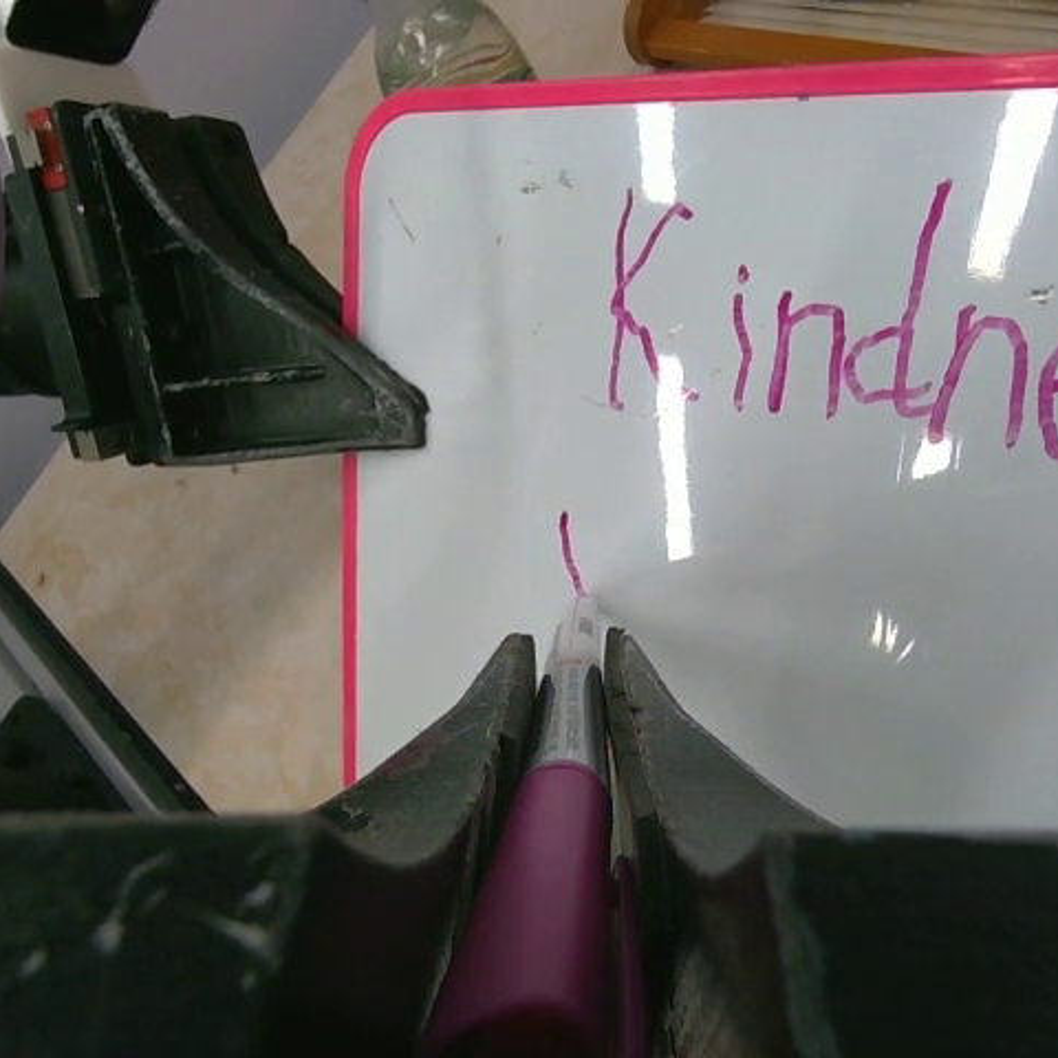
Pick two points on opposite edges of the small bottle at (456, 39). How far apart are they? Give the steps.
Physical span ≈ 5.8 cm
Edges: (376, 47), (510, 34)
Apparent span = sqrt((510 - 376)^2 + (47 - 34)^2) = 135 px
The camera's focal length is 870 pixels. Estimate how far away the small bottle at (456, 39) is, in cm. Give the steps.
Depth = focal length * physical span / apparent span = 870 * 5.8 / 135 = 37.4 cm
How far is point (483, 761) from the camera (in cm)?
9.1
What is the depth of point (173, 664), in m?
0.468
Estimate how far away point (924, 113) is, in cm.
16.1
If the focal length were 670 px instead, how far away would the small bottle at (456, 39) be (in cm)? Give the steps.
Depth = focal length * physical span / apparent span = 670 * 5.8 / 135 = 28.8 cm
